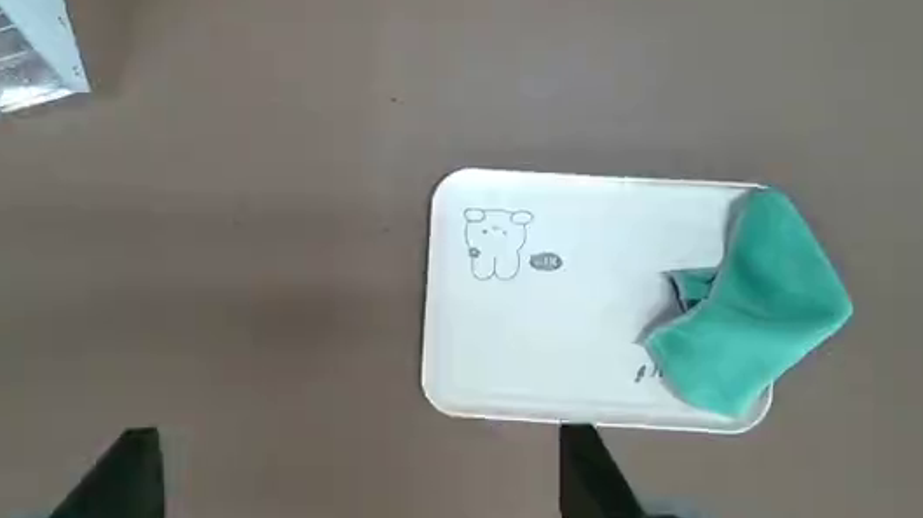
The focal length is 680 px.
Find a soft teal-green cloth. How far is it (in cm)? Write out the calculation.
Pixel: (759, 311)
Edges: (665, 375), (815, 240)
Size in the image = sqrt((815 - 665)^2 + (375 - 240)^2) = 202 px
Actual size: about 16.7 cm
Depth = focal length * actual size / size in the image = 680 * 16.7 / 202 = 56.2 cm
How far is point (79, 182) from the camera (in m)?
0.601
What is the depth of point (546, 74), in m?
0.582
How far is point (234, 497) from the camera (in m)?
0.617
